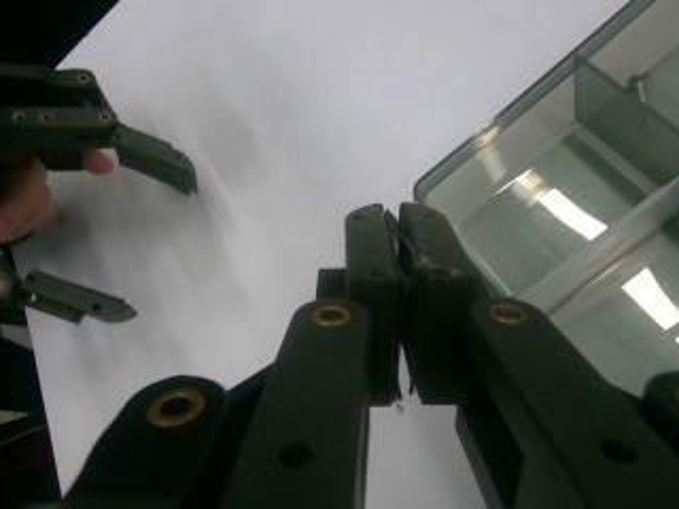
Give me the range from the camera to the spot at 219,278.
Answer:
approx. 23.1 centimetres
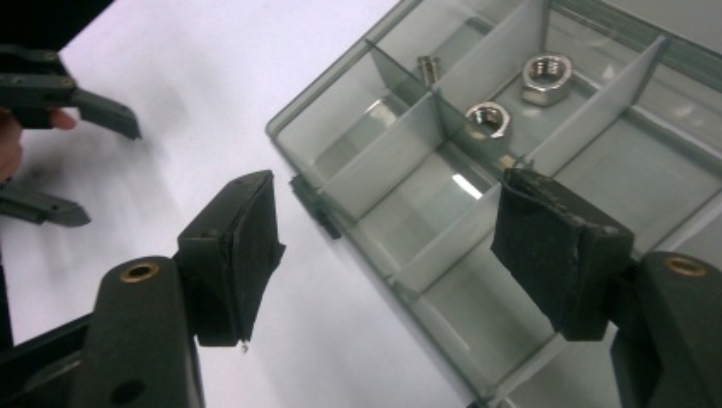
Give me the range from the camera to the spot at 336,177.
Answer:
approx. 15.3 centimetres
